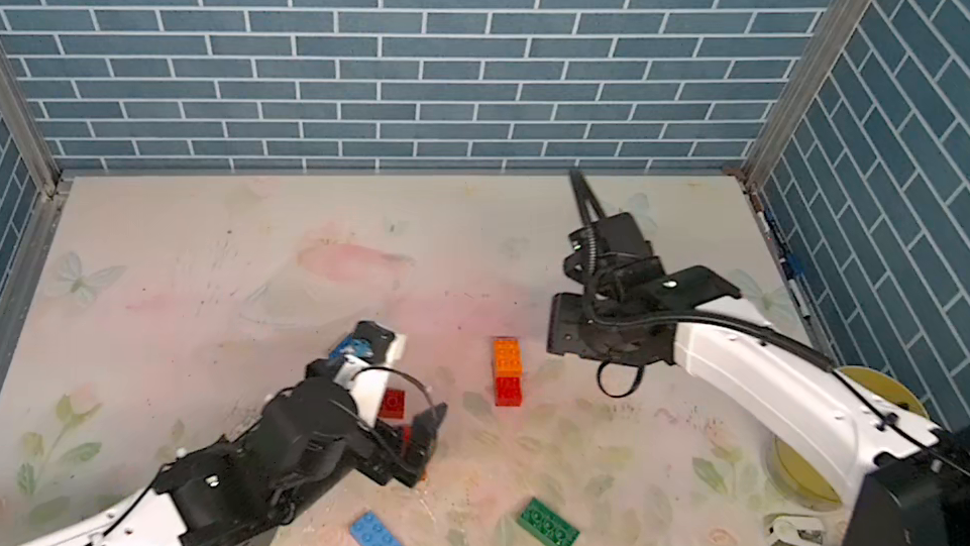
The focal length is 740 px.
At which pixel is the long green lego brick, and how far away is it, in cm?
(560, 536), 85.1 cm
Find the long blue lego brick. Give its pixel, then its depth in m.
(368, 530), 0.853 m
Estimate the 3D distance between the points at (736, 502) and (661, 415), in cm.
12.8
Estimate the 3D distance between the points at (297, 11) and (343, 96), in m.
0.16
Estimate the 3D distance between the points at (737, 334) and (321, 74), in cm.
72.7
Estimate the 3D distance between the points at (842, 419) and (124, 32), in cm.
96.6
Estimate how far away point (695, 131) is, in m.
1.21
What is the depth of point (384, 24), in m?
1.05
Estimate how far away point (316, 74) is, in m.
1.11
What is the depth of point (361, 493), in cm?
89.3
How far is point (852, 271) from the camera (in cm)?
103.7
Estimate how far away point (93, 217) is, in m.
1.19
